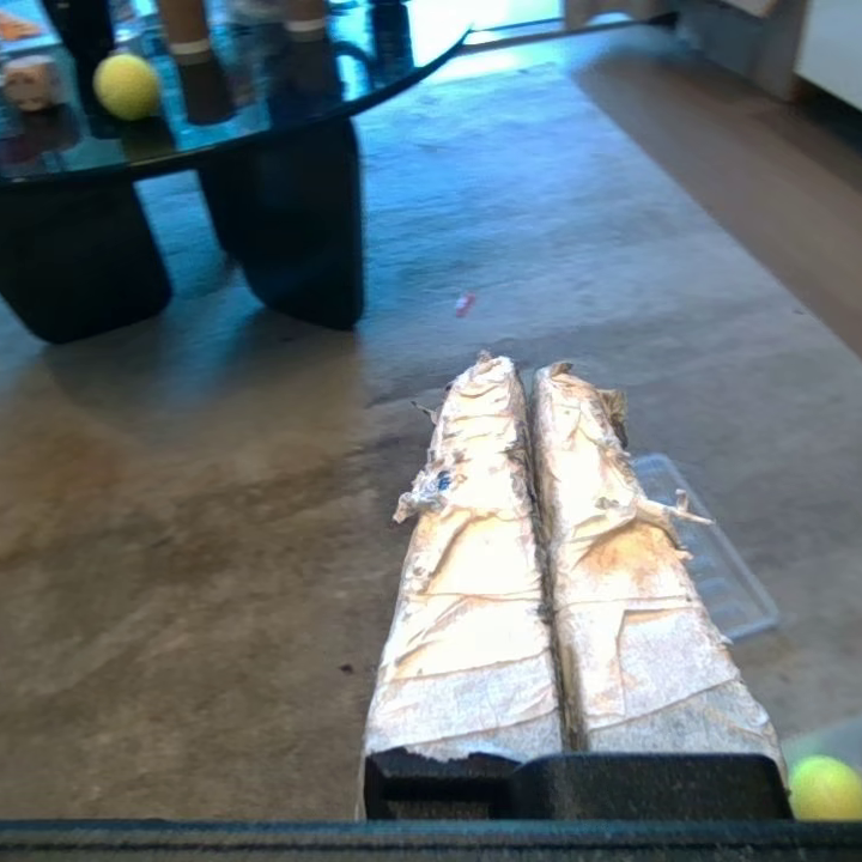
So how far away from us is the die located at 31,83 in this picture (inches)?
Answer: The die located at 31,83 is at a depth of 35.1 in.
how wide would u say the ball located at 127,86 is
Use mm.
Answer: The physical width of the ball located at 127,86 comes out to 68 mm.
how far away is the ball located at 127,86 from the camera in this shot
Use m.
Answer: Seen from the camera, the ball located at 127,86 lies at a depth of 0.826 m.
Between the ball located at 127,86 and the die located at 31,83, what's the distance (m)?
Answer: Taking depth into account, the ball located at 127,86 and the die located at 31,83 are 0.157 m apart.
